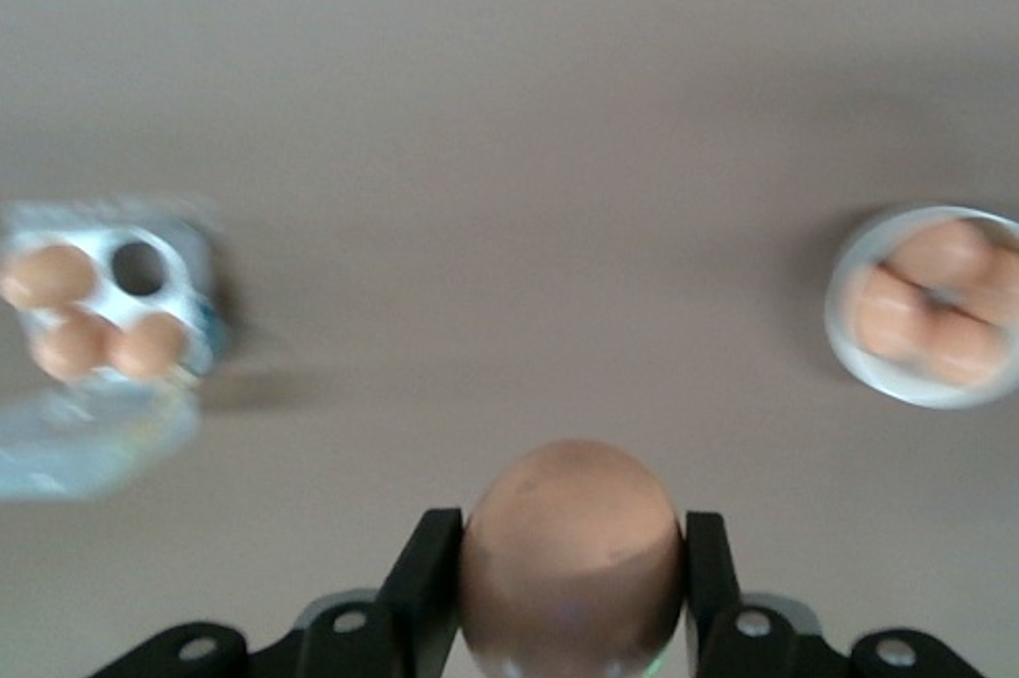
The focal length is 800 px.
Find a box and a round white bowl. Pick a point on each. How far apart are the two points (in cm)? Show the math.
Box: at (104, 294), depth ≈ 46.1 cm
Round white bowl: at (995, 373), depth ≈ 44.8 cm
Difference across the image ≈ 51.3 cm
Depth difference = 46.1 - 44.8 = 1.3 cm
Distance = √(difference across the image² + depth difference²) = √(51.3² + 1.3²) = 51.3 cm
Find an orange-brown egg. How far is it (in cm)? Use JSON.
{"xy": [569, 604], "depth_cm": 14.0}
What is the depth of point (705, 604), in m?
0.12
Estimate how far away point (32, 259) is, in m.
0.45
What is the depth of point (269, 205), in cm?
47.9
